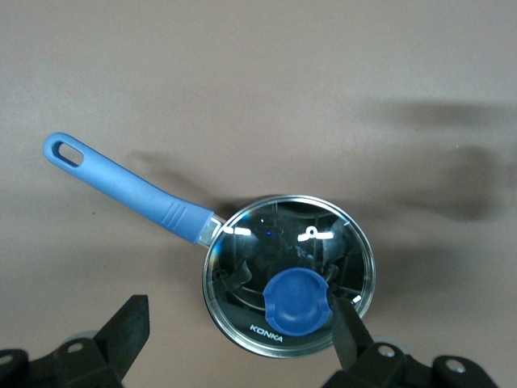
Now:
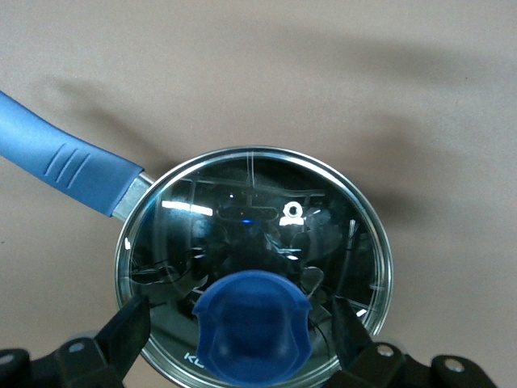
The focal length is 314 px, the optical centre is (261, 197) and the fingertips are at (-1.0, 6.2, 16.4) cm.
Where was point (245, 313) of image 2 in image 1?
[291, 293]
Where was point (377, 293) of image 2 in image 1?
[366, 282]
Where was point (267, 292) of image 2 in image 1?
[304, 280]
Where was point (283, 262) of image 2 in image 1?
[309, 263]
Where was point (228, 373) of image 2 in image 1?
[283, 328]
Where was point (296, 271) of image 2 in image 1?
[317, 268]
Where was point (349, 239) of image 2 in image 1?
[345, 248]
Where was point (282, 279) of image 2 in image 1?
[312, 272]
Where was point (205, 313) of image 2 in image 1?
[270, 294]
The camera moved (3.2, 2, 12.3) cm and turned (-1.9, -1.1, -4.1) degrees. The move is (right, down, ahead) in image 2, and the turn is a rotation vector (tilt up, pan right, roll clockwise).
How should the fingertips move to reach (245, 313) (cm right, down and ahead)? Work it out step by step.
Same point in image 1: (291, 293)
Lens distortion: small
Without the rotation = (291, 293) rotated by (1.9, 1.1, 4.1) degrees = (290, 284)
Parallax in x = 290 - 245 = 45 px
Pixels from centre = 290 - 261 = 29 px
Depth = (focal length × move right - pixels from centre × move ahead) / parallax = (314 × 3.2 - 29 × 12.3) / 45 = (1004.8 - 356.7) / 45 = 648.1 / 45 = 14.4 cm
Right of the camera = (x - centre x) × depth / focal length = (245 - 261) × 14.4 / 314 = -0.7 cm
Down from the camera = (y - centre y) × depth / focal length = (313 - 197) × 14.4 / 314 = 5.3 cm
Offset = (right, down, depth) - fingertips = (-0.7, 5.3, 14.4) - (-1.0, 6.2, 16.4) = (0.3, -0.9, -2.0) cm
Is that point where the fingertips would close? maybe
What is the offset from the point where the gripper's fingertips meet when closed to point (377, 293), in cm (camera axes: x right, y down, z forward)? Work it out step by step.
Same point in image 1: (366, 282)
Lens distortion: small, but the point shifts too little to triangulate reliably
Depth ≈ 19.0 cm
Right of the camera = (x - centre x) × depth / focal length = (377 - 261) × 19.0 / 314 = 7.0 cm
Down from the camera = (y - centre y) × depth / focal length = (293 - 197) × 19.0 / 314 = 5.8 cm
Offset = (right, down, depth) - fingertips = (7.0, 5.8, 19.0) - (-1.0, 6.2, 16.4) = (8.0, -0.4, 2.6) cm
Is that point where the fingertips would close? no
